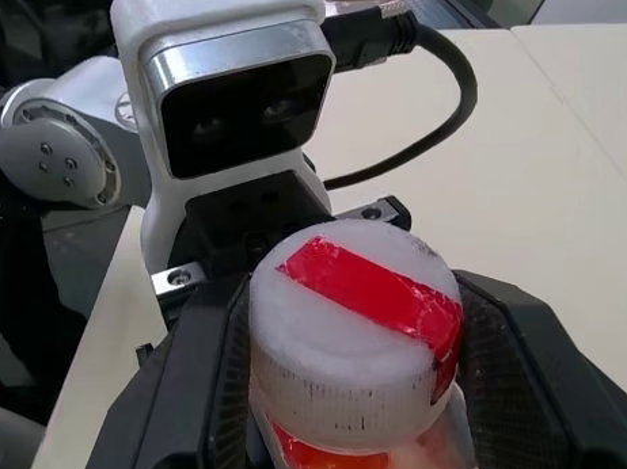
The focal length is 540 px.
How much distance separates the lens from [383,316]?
0.281 feet

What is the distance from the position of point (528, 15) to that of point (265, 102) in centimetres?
90.5

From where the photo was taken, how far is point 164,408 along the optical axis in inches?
2.47

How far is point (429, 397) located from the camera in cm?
8.5

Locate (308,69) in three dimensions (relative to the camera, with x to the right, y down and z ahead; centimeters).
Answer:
(-0.1, -3.6, 11.6)

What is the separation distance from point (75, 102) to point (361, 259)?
0.576 feet

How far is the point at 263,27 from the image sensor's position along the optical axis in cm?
11.2

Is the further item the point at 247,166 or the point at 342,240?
the point at 247,166

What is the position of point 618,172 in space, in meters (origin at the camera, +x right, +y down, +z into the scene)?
(0.245, -0.050, 0.435)

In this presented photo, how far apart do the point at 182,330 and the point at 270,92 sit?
0.06 m

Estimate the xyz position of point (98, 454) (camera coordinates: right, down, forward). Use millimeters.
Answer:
(-25, 25, 60)

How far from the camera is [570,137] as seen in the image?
0.47 m

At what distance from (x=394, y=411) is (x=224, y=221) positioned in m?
0.08

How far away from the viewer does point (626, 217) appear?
1.285 feet

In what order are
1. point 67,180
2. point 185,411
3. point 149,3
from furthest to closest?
point 67,180 > point 149,3 > point 185,411

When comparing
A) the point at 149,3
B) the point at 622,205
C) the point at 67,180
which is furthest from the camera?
the point at 622,205

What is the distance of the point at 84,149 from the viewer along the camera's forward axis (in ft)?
0.73

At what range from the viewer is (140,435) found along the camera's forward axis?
6.1 centimetres

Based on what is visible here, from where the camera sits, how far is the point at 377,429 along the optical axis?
8.6 centimetres

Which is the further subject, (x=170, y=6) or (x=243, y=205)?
(x=243, y=205)

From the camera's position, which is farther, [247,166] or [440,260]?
[247,166]

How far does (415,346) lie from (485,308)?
12 mm
